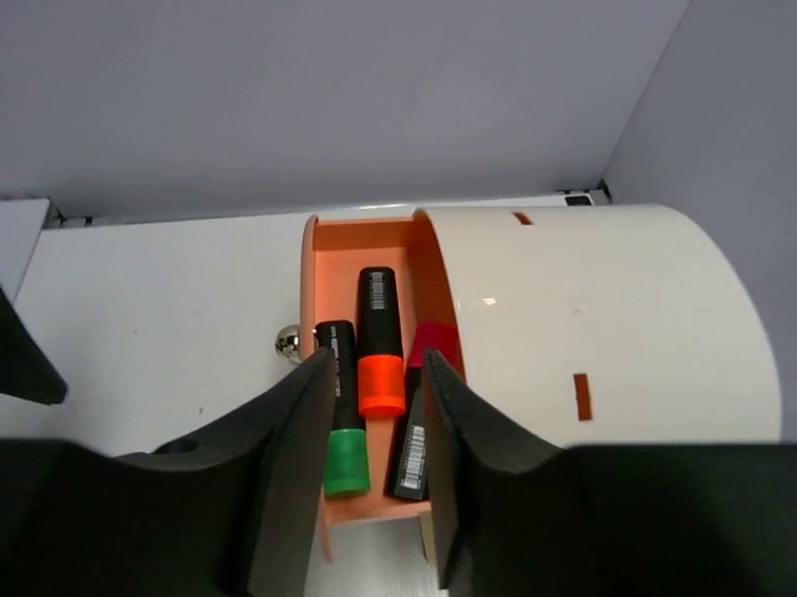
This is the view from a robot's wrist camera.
> Estimate the straight-line distance from the gripper tips to the orange cap at (380, 372). (in centimeters) Just the number.
13.1
